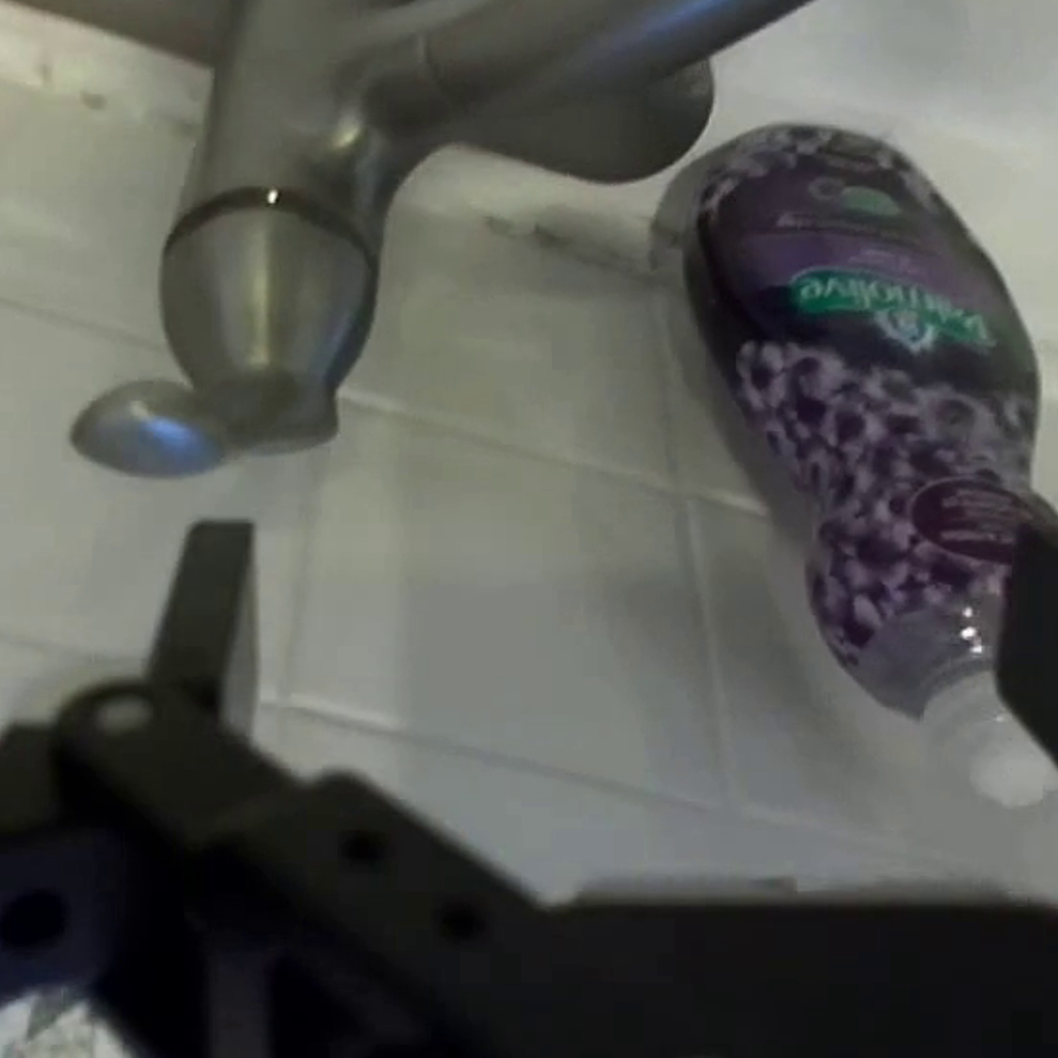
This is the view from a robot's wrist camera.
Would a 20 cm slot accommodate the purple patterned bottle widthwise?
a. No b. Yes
b

